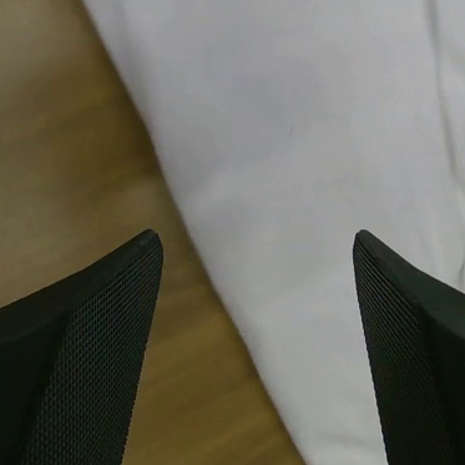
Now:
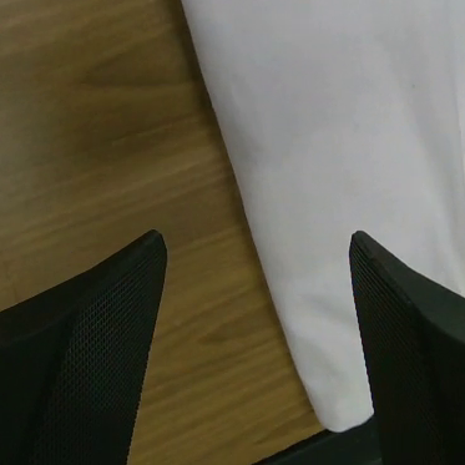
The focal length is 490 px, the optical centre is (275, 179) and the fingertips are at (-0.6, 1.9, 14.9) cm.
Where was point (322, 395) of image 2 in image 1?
out of view
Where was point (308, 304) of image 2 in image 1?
[323, 439]
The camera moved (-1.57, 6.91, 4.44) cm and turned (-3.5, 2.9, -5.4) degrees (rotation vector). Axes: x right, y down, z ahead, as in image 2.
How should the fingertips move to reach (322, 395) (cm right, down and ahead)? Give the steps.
Match in image 1: out of view, so can't triangulate
Estimated depth ≈ 26.6 cm
Right of the camera = (x - centre x) × depth / focal length = (322 - 275) × 26.6 / 490 = 2.6 cm
Down from the camera = (y - centre y) × depth / focal length = (395 - 179) × 26.6 / 490 = 11.7 cm
Offset = (right, down, depth) - fingertips = (2.6, 11.7, 26.6) - (-0.6, 1.9, 14.9) = (3.2, 9.8, 11.7) cm
Between the fingers? no
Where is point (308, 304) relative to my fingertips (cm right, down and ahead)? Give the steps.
Match in image 1: (323, 439)
Lens distortion: small
Without the rotation = (323, 439) rotated by (3.5, -2.9, 5.4) degrees = (275, 403)
Disparity in y = 403 - 304 = 99 px
Pixels from centre = 403 - 179 = 224 px
Depth = (focal length × move down - pixels from centre × move ahead) / disparity = (490 × 6.91 - 224 × 4.44) / 99 = (3385.9 - 994.56) / 99 = 2391.34 / 99 = 24.2 cm
Right of the camera = (x - centre x) × depth / focal length = (308 - 275) × 24.2 / 490 = 1.6 cm
Down from the camera = (y - centre y) × depth / focal length = (304 - 179) × 24.2 / 490 = 6.2 cm
Offset = (right, down, depth) - fingertips = (1.6, 6.2, 24.2) - (-0.6, 1.9, 14.9) = (2.2, 4.3, 9.3) cm
Between the fingers? no
